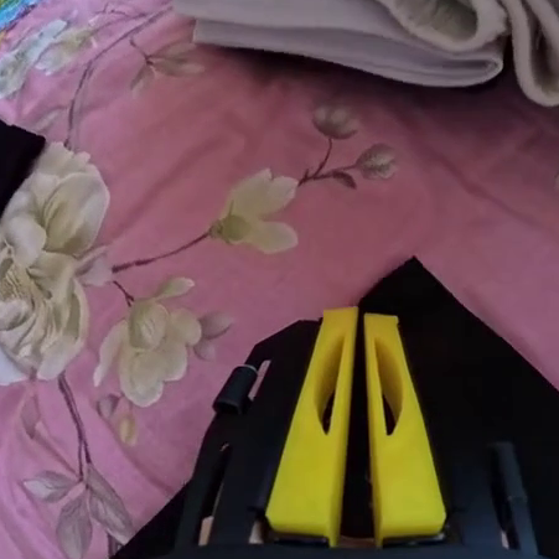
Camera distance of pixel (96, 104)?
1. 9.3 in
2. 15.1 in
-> 1
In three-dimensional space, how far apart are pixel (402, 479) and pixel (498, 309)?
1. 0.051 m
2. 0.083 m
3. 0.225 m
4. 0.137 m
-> 4
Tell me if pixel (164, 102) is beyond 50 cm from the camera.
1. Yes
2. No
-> 2
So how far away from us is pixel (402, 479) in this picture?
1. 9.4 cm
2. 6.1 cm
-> 2
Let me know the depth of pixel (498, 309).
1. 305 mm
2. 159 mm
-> 2
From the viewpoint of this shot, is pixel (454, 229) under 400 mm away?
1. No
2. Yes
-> 2
